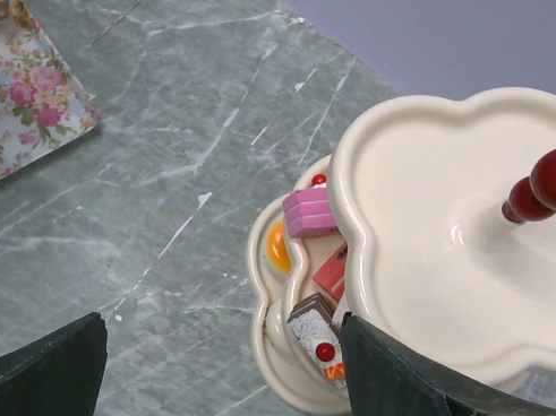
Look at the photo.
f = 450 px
> Could you estimate how far the cream three-tier stand @ (434, 242) is from the camera? A rough figure will do.
~0.27 m.
> distance left right from fingers to the cream three-tier stand @ (434, 242)? A rough figure will do.
Right: 0.12 m.
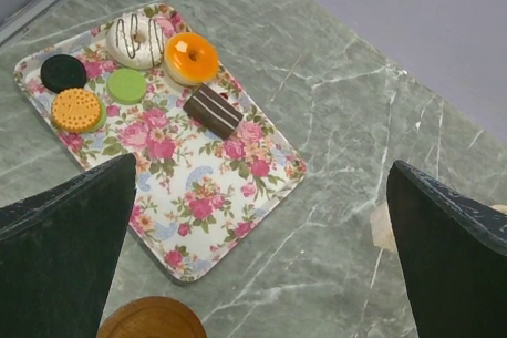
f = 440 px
> Could you estimate how far the chocolate slice is from the camera? A rough figure will do.
~0.51 m.
> distance left right from fingers to the floral tray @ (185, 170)? A rough figure will do.
Left: 0.10 m.
